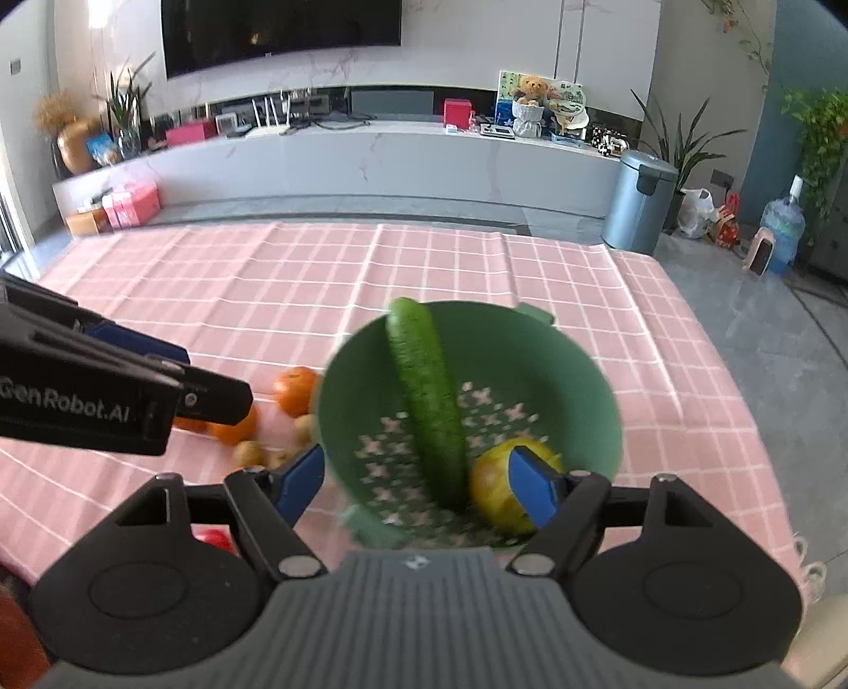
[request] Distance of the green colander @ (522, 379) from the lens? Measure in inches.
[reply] 12.6 in.
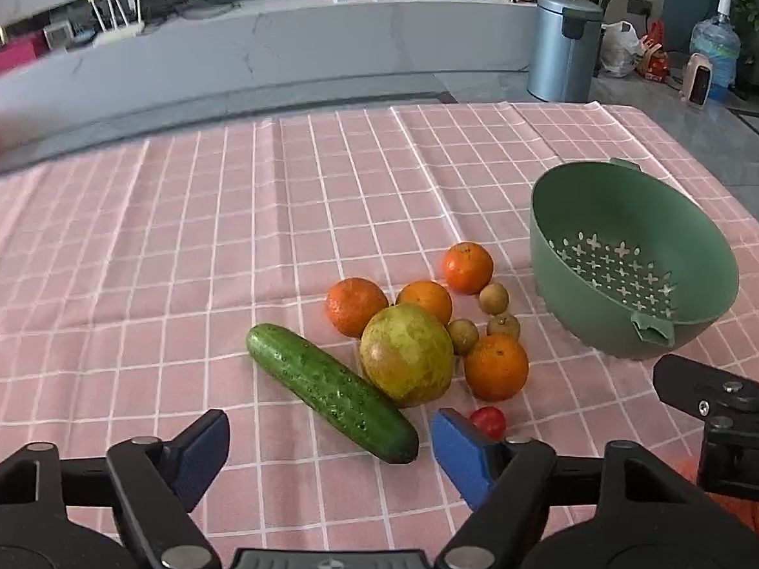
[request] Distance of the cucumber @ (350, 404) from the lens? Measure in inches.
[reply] 11.7 in.
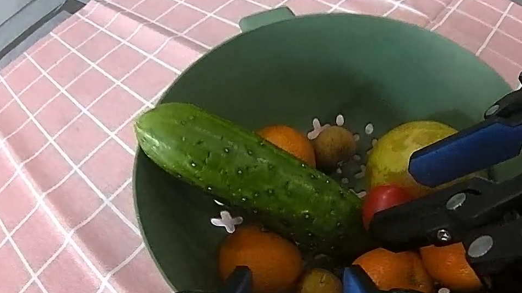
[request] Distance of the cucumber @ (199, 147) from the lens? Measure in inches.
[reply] 6.8 in.
